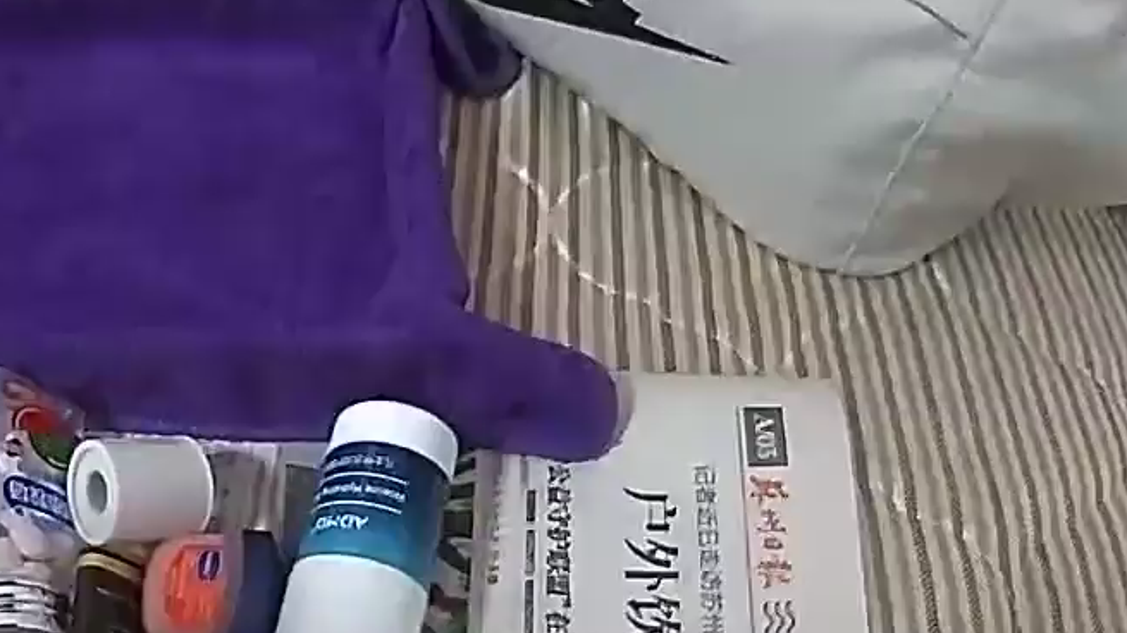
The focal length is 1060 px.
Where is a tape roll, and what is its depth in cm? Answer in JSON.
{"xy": [135, 489], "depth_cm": 27.3}
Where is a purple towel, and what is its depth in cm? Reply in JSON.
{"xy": [164, 195], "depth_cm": 38.1}
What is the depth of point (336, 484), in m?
0.276
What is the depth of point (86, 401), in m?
0.308
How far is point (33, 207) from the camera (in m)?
0.377
